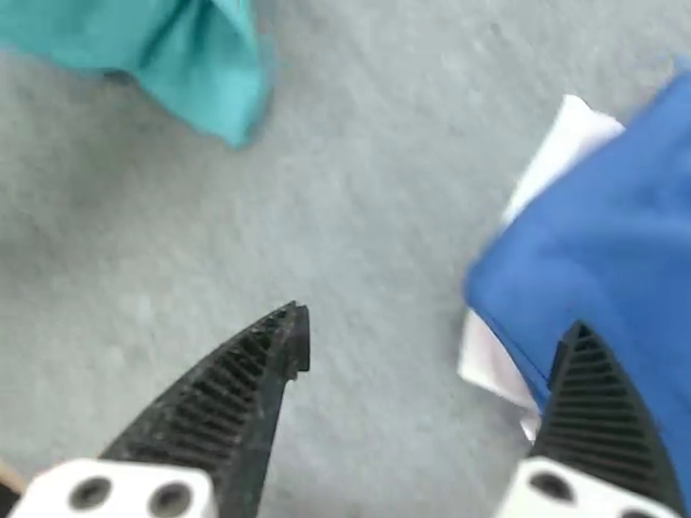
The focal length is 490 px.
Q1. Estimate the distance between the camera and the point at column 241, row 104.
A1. 22.8cm.

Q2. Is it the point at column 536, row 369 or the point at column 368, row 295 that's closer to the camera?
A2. The point at column 536, row 369.

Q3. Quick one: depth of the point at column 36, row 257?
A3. 23.1cm.

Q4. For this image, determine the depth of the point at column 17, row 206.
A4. 22.7cm.

